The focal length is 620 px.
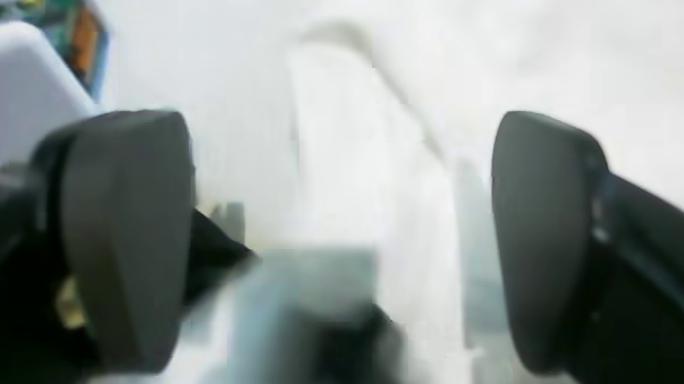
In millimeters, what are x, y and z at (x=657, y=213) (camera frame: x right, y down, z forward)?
(40, 3, 76)

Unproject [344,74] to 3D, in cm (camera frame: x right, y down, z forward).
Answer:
(0.1, -4.1, 21.5)

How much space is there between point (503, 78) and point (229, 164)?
0.100 meters

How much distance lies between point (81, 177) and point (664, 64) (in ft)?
0.591

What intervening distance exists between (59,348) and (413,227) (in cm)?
13.0

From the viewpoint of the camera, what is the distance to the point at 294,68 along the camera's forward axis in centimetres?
22.2

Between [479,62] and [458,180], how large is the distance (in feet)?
0.135

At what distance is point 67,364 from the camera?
0.084 meters

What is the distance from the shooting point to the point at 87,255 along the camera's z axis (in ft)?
0.262

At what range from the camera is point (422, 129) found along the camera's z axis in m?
0.206

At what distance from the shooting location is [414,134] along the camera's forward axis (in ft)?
0.674

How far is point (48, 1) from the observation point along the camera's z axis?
0.413 feet

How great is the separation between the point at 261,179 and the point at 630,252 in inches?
6.40

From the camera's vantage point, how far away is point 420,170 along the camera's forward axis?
0.202 meters

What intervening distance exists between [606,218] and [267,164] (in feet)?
0.519

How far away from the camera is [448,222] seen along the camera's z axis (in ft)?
0.649

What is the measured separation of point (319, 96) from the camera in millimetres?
214

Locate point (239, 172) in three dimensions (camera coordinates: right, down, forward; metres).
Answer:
(-0.036, -0.007, 0.224)
